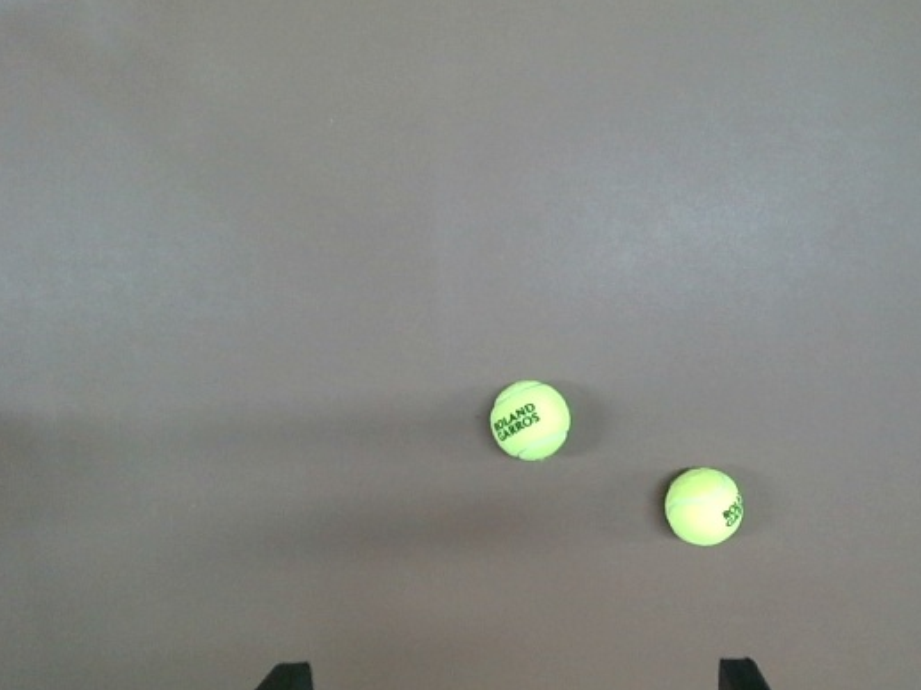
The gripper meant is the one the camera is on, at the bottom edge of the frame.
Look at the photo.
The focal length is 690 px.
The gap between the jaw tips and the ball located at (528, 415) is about 42.7 centimeters.
